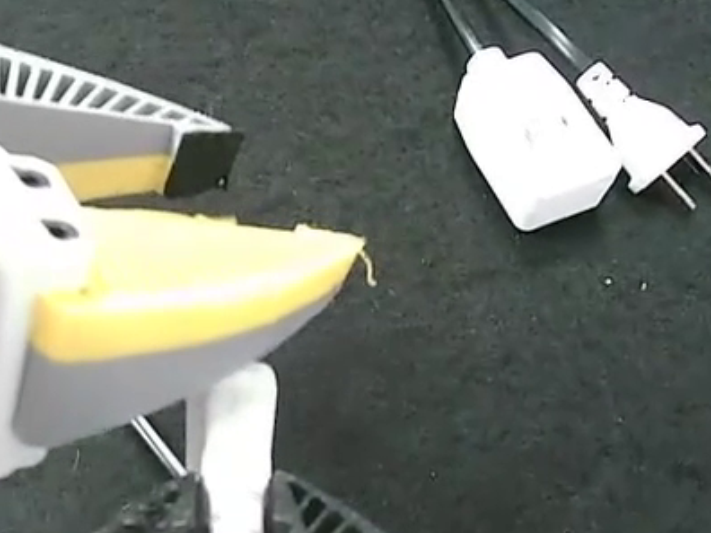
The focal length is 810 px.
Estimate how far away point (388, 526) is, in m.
0.210
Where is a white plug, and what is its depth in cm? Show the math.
Position in the image: (544, 155)
Endpoints: (478, 50), (580, 213)
Size in the image = √((580 - 478)² + (213 - 50)²) = 192 px
Real size ≈ 5.8 cm
Depth = focal length × real size / size in the image = 810 × 5.8 / 192 = 24.5 cm
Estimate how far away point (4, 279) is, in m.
0.096
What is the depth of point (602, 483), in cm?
21.2
